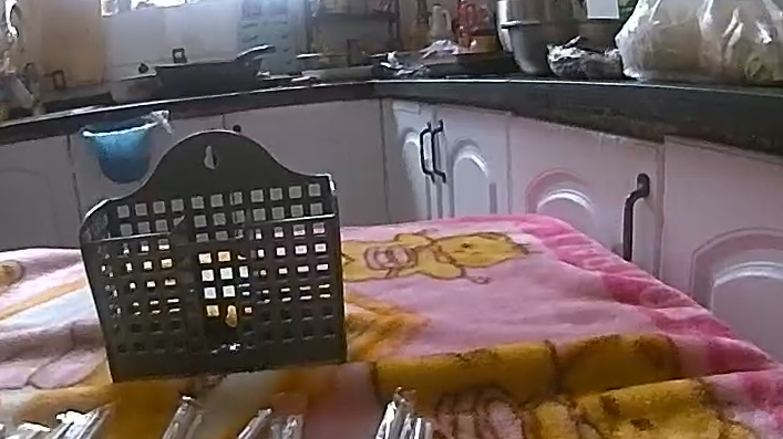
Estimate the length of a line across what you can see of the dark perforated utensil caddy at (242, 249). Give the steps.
Actual size ≈ 17.3 cm
Edge pixels: (86, 264), (339, 241)
Size in pixels = √((339 - 86)² + (264 - 241)²) = 254 px
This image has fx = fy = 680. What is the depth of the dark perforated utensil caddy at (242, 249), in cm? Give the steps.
Depth = focal length · actual size / size in pixels = 680 · 17.3 / 254 = 46.3 cm
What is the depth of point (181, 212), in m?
0.510
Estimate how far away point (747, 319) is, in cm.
46.8
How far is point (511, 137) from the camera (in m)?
0.950
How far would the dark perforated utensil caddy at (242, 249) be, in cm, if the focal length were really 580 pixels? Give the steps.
Depth = focal length · actual size / size in pixels = 580 · 17.3 / 254 = 39.5 cm
